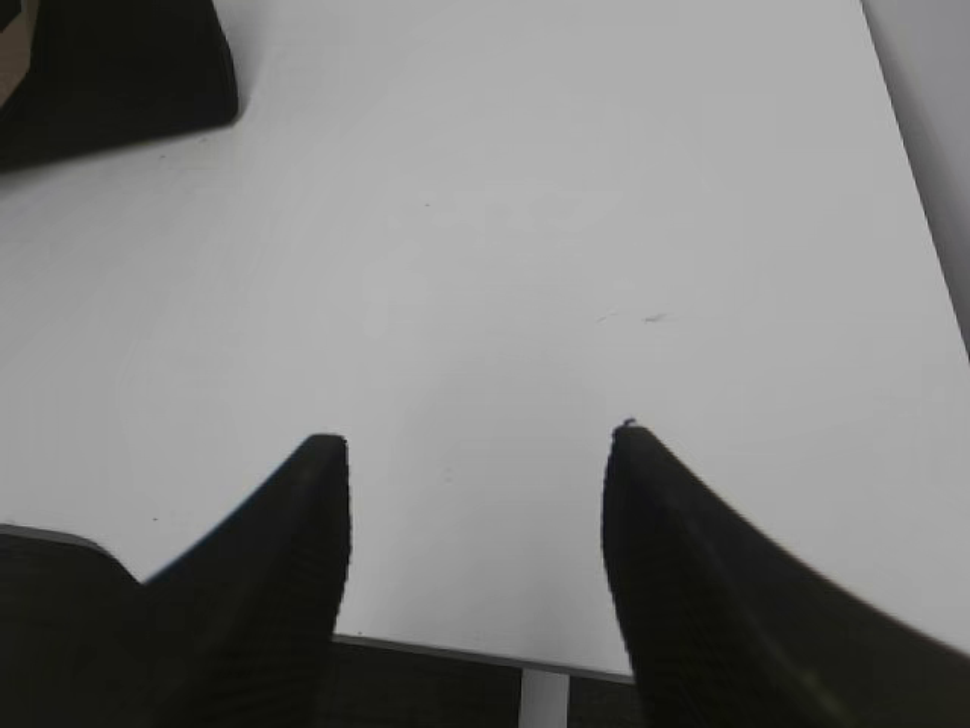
### What lateral offset do the fingertips have to make up to be aligned with the bag at (122, 76)?
Left: 0.178 m

### How far is the bag at (122, 76) from where the picture was taken?
0.385 m

